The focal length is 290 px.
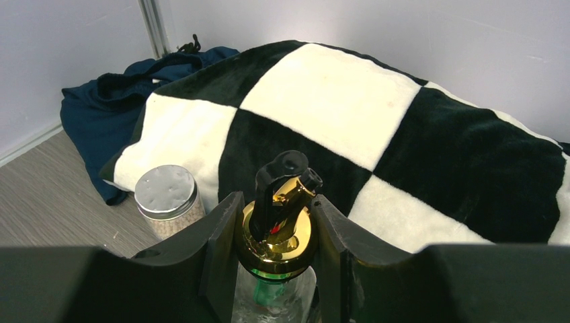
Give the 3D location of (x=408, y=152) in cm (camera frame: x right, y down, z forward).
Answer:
(11.1, -1.1, 25.4)

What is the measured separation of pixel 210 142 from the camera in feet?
1.062

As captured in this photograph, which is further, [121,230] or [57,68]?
[57,68]

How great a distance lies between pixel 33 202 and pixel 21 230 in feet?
0.146

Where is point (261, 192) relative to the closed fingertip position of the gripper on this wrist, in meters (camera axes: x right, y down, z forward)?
(-0.003, -0.009, -0.059)

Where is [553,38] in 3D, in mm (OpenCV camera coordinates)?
(307, -143, 326)

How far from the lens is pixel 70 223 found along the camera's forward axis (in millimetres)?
407

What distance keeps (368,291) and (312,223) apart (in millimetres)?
63

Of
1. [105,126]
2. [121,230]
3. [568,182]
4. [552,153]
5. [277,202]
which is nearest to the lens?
[277,202]

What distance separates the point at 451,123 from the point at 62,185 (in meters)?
0.532

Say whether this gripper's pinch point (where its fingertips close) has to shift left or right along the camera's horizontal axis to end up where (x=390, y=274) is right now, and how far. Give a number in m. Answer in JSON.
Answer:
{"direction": "right", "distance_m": 0.019}

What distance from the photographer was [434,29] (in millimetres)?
384

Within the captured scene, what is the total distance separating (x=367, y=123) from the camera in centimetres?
27.0

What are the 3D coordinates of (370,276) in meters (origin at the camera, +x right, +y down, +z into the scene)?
(0.015, 0.019, 0.049)

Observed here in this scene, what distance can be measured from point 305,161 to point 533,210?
24.4cm

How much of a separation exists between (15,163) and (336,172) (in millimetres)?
521

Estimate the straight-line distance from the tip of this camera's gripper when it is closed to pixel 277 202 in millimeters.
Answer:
56

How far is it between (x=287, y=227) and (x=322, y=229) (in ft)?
0.041

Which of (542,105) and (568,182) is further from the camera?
(542,105)

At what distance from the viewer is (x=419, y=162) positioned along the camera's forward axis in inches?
9.84

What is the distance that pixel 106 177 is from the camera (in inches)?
15.20

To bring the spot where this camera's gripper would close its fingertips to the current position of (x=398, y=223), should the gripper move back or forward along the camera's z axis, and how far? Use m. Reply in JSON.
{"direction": "forward", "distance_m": 0.097}

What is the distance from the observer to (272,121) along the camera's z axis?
0.952 feet

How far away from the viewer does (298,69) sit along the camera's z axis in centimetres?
31.9

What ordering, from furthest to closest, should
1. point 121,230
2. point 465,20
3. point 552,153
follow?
point 121,230 > point 465,20 > point 552,153

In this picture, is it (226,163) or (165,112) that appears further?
(165,112)

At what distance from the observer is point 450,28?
373 mm
